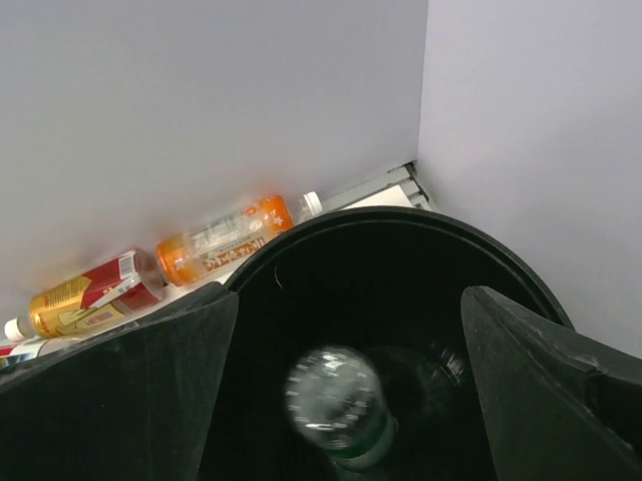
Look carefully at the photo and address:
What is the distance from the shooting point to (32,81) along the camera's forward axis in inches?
14.28

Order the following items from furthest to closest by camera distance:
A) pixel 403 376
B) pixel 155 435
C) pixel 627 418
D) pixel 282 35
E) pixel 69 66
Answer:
pixel 403 376 → pixel 282 35 → pixel 69 66 → pixel 155 435 → pixel 627 418

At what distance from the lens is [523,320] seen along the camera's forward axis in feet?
0.337

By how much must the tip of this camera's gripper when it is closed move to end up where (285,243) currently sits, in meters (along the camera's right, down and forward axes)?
(-0.033, -0.016, 0.150)

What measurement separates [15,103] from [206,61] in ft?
0.518

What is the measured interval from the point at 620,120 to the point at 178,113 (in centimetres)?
38.8

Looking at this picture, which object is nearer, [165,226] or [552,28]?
[552,28]

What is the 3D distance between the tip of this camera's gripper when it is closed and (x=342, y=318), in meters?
0.280

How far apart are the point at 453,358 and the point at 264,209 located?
296mm

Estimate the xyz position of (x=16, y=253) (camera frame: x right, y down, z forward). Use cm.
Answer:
(-33.8, 1.4, 50.4)

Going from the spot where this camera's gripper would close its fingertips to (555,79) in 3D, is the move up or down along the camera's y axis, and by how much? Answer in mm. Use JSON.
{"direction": "up", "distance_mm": 150}

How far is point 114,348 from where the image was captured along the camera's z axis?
90 mm

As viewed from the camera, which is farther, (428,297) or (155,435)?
(428,297)

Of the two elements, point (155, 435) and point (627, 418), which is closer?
point (627, 418)

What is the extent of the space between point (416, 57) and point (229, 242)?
321mm

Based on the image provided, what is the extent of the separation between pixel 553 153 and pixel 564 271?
0.415 ft

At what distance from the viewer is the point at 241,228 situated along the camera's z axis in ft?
1.851

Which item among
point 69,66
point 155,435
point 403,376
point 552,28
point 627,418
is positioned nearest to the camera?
point 627,418

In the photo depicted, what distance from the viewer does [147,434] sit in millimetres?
91

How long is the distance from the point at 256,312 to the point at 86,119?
25.1 cm

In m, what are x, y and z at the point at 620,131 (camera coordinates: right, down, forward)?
(0.223, -0.081, 0.303)

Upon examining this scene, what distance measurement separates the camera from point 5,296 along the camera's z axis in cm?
55.3

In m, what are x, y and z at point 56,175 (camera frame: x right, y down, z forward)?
(-0.259, -0.064, 0.444)

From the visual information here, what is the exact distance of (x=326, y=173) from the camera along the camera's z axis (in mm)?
606

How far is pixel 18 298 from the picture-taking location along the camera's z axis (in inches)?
22.25

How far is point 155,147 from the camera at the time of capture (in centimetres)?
46.1

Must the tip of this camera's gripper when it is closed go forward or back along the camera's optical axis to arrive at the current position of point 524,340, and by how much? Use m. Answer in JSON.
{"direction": "back", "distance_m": 0.056}
